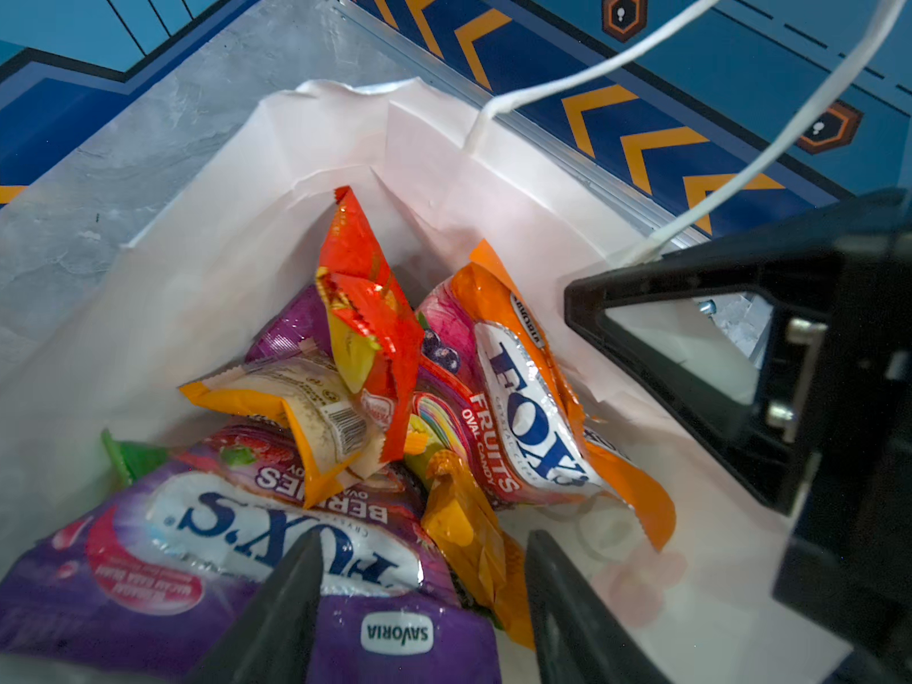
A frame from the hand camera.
So, the paper bag at pixel <216, 264> or the magenta packet at pixel <125, 594>, which would you say is closer to the gripper's fingertips?

the magenta packet

In camera depth, does carrying the magenta packet at pixel <125, 594> to the small orange packet at pixel <376, 333> take it farther from the lens or closer to the lens?

farther

Which sideways direction is away from the small orange packet at pixel <376, 333> for the gripper, left or right?

right

Down or up in the picture: which way must the magenta packet at pixel <125, 594> go to end up at the small orange packet at pixel <376, 333>?

up

